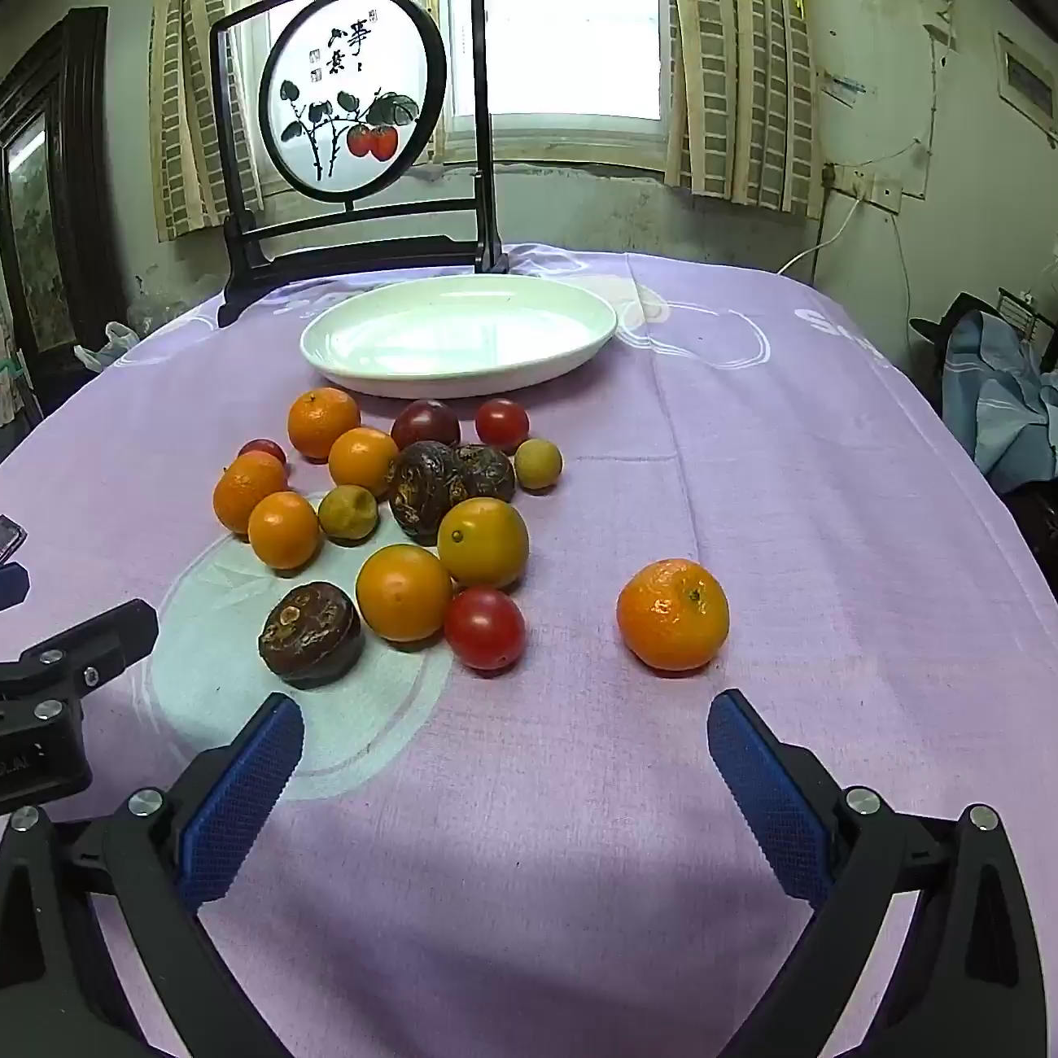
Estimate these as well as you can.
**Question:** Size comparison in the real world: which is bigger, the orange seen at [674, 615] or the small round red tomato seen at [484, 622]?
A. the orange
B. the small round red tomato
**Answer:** A

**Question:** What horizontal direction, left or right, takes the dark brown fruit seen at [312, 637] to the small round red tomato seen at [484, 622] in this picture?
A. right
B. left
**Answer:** A

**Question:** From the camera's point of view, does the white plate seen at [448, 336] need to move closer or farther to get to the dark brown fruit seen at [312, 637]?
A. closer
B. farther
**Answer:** A

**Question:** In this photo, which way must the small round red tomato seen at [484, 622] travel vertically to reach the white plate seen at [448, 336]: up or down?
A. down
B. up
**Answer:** B

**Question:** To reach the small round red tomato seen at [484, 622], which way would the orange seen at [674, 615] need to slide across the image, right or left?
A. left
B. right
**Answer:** A

